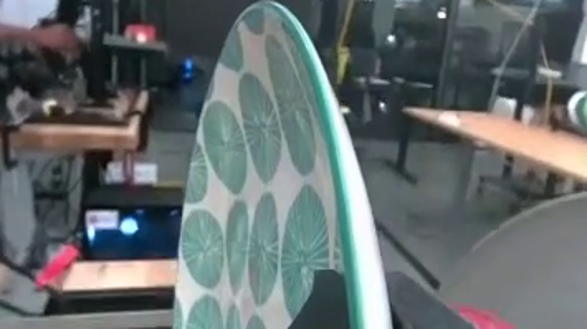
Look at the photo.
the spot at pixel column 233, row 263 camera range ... 177 millimetres
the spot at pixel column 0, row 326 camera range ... 315 millimetres
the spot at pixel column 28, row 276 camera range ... 581 millimetres
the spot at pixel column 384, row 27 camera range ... 4405 millimetres
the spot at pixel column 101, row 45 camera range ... 2754 millimetres
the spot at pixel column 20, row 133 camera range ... 1721 millimetres
